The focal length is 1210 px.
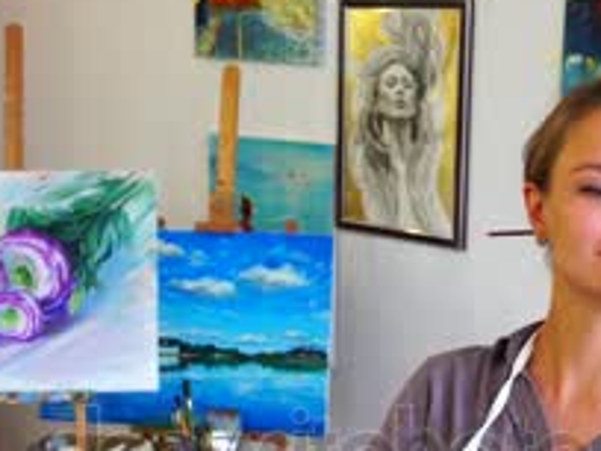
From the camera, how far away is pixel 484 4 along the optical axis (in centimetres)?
219

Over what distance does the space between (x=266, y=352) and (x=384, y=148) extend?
0.46 m

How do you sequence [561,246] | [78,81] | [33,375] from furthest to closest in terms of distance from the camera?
[78,81]
[33,375]
[561,246]

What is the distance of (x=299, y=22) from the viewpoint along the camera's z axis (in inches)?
98.9

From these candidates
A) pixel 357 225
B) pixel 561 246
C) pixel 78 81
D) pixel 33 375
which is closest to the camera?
pixel 561 246

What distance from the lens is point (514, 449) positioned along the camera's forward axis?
3.83ft

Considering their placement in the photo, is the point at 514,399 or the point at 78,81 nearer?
the point at 514,399

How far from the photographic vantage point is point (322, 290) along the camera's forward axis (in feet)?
7.44

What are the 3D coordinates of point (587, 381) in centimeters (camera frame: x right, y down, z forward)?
(28, 15, 115)

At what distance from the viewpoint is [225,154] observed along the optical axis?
7.55 ft

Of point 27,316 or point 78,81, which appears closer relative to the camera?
point 27,316

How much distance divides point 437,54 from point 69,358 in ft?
2.86

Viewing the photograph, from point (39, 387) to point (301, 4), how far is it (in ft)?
3.17

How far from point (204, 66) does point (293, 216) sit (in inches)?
16.9

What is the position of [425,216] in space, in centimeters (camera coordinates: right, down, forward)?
(24, -2, 232)

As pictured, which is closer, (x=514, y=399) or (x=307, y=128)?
(x=514, y=399)

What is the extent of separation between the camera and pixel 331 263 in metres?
2.27

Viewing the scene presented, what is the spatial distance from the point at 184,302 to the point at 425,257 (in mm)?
478

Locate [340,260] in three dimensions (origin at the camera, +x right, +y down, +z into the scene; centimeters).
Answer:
(8, 8, 253)

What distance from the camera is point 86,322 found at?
2072mm

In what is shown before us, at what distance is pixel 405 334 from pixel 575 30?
0.71 meters

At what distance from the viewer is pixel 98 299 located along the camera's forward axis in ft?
6.82

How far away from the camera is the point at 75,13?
3108mm
